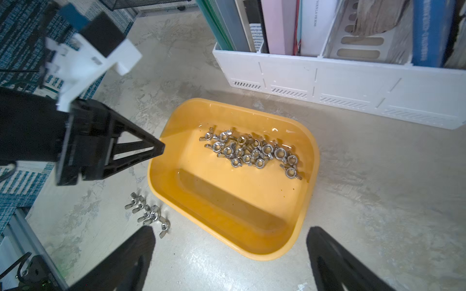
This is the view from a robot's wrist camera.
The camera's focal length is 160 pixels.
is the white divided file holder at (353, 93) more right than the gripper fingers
Yes
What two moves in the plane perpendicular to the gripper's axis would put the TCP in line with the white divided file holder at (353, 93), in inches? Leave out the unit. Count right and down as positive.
[6.4, -1.8]
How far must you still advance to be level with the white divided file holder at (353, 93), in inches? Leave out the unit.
6.4
